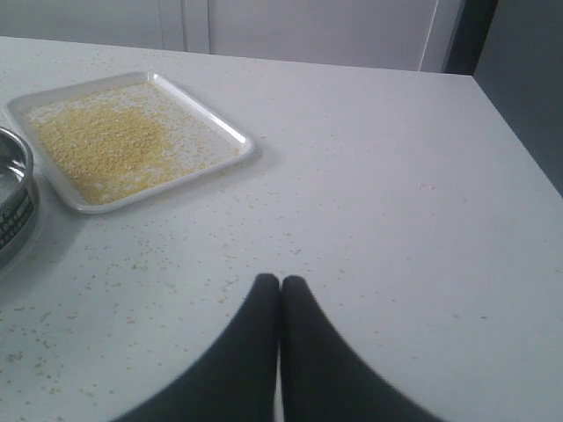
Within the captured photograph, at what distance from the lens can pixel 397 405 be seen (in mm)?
63

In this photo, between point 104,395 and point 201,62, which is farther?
point 201,62

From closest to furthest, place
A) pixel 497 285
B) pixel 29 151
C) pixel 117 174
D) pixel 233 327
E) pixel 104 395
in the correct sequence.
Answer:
1. pixel 233 327
2. pixel 104 395
3. pixel 497 285
4. pixel 29 151
5. pixel 117 174

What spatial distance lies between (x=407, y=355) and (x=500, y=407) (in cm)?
5.7

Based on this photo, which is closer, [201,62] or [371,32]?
[201,62]

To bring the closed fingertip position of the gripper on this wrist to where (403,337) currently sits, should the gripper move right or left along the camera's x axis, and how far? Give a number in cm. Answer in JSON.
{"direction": "right", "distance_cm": 8.2}

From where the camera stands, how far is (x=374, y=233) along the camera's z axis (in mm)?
371

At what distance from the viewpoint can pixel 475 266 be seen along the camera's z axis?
13.55 inches

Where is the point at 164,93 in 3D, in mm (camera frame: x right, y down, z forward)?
(-151, -128, 571)

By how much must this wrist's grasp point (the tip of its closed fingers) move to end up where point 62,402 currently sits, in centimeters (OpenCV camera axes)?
(-12.3, 8.7, 12.7)

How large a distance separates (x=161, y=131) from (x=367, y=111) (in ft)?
0.845

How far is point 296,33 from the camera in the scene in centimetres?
92.2

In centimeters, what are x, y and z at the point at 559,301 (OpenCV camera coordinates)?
(20.4, 8.0, 32.0)

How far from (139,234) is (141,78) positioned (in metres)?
0.316

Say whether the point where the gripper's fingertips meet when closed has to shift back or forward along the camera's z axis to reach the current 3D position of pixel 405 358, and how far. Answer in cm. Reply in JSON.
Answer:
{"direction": "forward", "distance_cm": 15.7}

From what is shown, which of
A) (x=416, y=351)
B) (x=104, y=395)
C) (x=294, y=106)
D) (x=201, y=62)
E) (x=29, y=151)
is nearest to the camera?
(x=104, y=395)

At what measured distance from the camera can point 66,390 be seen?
25.2 centimetres

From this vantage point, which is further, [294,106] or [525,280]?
[294,106]

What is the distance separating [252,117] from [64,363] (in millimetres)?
344

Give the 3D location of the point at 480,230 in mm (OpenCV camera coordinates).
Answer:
(174, 34, 379)

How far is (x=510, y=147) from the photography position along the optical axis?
0.498 m

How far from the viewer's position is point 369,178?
0.437 m

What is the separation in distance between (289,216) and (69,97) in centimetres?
34.9

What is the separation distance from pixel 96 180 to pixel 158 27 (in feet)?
2.051

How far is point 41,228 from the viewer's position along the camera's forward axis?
0.359 m

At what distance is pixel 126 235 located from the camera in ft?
1.171

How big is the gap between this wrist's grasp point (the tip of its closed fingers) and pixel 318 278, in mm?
212
